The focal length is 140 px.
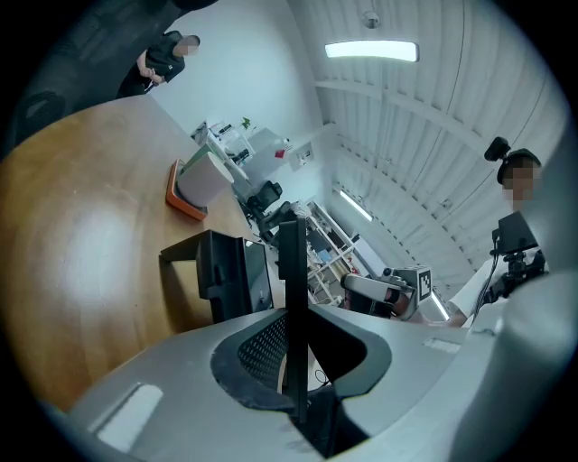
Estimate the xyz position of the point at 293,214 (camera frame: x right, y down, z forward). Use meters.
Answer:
(0.018, -0.259, 2.017)

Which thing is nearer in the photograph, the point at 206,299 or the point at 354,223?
the point at 206,299

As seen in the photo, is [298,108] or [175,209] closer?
[175,209]

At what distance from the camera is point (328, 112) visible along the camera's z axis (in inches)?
86.81

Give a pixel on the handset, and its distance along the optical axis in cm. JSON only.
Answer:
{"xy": [292, 272], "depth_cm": 9.8}

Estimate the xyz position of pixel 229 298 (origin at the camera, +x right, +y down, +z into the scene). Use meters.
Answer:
(-0.064, 0.069, 0.124)

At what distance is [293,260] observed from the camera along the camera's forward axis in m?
0.100

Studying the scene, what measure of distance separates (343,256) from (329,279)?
644 millimetres

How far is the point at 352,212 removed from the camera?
389.6cm

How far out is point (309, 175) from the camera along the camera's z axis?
319.6cm

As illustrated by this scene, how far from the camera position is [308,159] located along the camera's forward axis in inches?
109.18

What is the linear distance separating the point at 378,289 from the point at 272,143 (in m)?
2.144

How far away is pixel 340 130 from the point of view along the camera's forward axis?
7.812ft

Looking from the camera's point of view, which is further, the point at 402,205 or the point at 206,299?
the point at 402,205

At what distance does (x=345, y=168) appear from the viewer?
10.314ft

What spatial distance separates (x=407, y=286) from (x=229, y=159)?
1524 millimetres

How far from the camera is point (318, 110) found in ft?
6.942

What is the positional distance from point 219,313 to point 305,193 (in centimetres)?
376.4
